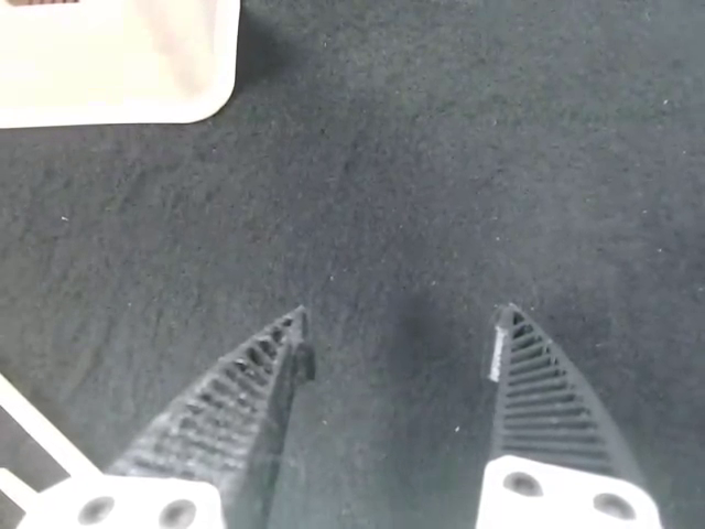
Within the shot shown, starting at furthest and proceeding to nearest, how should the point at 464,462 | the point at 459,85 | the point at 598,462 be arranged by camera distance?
the point at 459,85, the point at 464,462, the point at 598,462

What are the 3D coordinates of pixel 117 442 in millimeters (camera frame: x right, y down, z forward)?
(-77, 55, 155)

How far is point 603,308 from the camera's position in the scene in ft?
0.53

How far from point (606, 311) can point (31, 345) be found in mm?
189

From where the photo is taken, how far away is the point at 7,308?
168mm

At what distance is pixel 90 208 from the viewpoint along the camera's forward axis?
0.18 meters

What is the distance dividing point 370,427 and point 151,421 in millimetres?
68

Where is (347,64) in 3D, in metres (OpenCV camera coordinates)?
(-0.007, -0.076, 0.190)

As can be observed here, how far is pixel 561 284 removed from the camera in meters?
0.16

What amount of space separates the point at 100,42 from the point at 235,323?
95 millimetres

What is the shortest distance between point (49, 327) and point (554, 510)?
163 millimetres

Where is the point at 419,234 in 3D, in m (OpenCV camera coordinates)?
(0.019, -0.011, 0.170)

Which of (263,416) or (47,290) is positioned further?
(47,290)

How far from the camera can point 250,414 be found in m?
0.09

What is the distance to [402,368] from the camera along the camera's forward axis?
0.16 meters

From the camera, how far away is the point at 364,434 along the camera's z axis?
0.503 ft

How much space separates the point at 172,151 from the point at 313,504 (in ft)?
0.42

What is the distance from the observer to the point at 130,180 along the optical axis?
179 millimetres

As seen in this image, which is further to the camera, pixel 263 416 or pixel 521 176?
pixel 521 176

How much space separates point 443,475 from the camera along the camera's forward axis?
0.491ft

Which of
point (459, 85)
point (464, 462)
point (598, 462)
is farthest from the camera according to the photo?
point (459, 85)

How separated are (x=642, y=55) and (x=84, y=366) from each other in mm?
226
